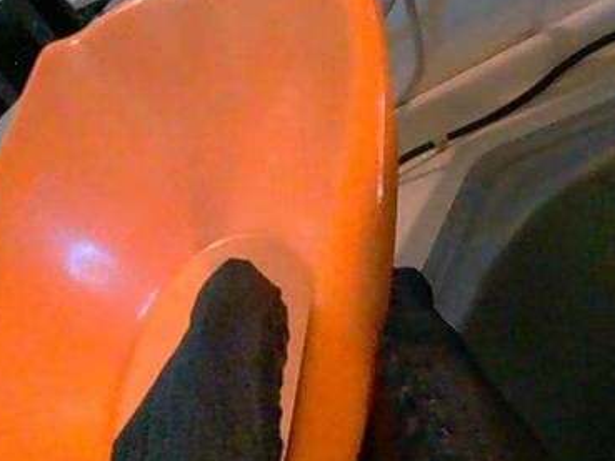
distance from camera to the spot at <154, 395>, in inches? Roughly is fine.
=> 3 in
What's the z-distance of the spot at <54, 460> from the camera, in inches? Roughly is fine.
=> 8 in
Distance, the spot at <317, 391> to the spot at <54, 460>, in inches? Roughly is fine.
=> 6 in
